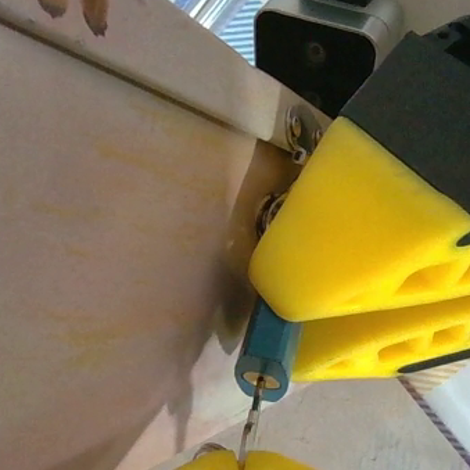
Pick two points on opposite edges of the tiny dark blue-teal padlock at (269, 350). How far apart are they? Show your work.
Physical size ~ 1.7 cm
Edge pixels: (255, 397), (280, 318)
Apparent size = sqrt((280 - 255)**2 + (397 - 318)**2) = 83 px
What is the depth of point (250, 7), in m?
0.70
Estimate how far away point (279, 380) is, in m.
0.10
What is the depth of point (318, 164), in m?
0.10
